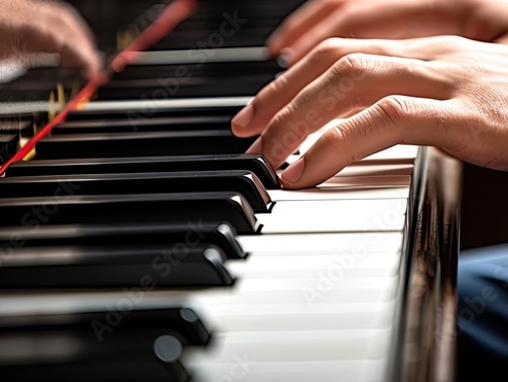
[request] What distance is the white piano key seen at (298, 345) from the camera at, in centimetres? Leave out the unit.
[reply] 38.7
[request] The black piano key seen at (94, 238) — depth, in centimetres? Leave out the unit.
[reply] 42.9
